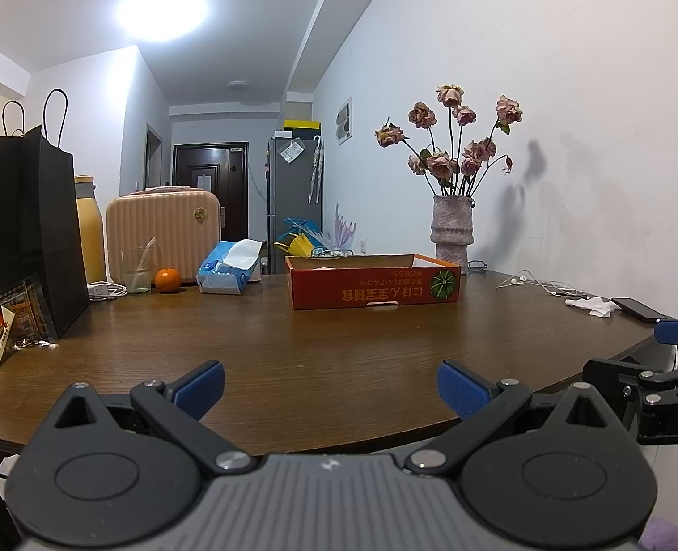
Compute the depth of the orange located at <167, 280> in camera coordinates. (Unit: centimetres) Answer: 68.7
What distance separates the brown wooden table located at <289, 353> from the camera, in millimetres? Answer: 386
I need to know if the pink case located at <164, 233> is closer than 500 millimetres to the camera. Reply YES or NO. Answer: NO
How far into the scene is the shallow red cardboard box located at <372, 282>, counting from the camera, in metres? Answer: 0.590
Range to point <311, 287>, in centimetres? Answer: 57.1
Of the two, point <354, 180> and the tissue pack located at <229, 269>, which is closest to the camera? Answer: tissue pack located at <229, 269>
